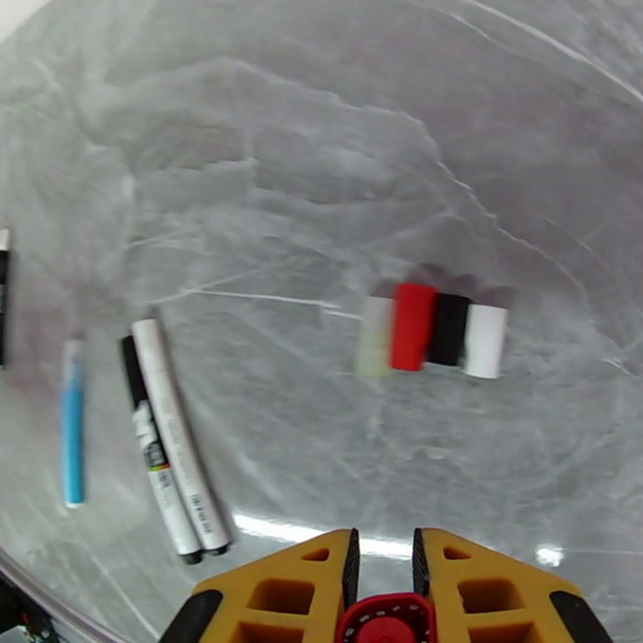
Which of the red pen cap at (414, 297) or the blue pen at (73, 355) does not have the other one to its right, from the camera's view?
The red pen cap
To separate the red pen cap at (414, 297) from the blue pen at (73, 355) by inserting the gripper between them, on which side of the blue pen at (73, 355) does it enter in the image, left or right?
Right
